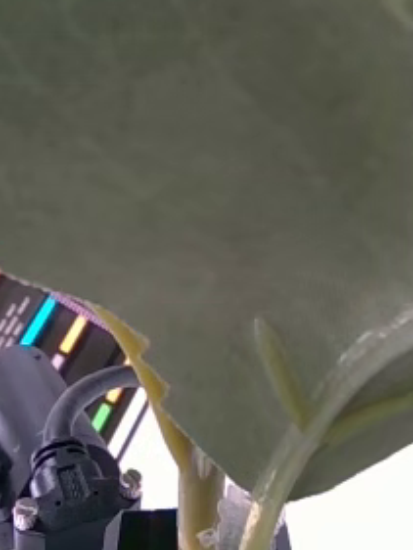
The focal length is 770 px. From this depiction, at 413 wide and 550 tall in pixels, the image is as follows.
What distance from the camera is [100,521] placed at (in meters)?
0.14

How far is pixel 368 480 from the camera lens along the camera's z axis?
0.66 metres

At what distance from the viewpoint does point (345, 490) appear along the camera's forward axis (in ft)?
2.17

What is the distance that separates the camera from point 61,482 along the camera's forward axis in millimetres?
140

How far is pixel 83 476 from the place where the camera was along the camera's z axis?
0.14m

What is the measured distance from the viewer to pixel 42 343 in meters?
1.83
